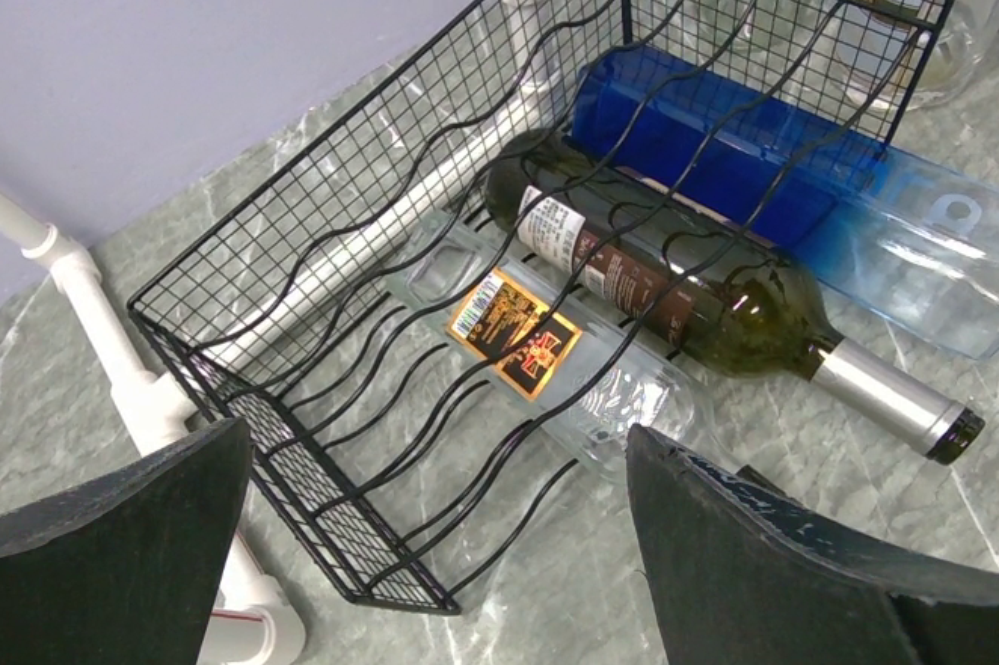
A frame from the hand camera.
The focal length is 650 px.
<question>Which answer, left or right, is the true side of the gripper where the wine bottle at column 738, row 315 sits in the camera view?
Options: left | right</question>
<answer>right</answer>
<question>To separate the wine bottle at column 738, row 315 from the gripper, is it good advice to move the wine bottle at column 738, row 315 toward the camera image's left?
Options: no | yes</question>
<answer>no</answer>
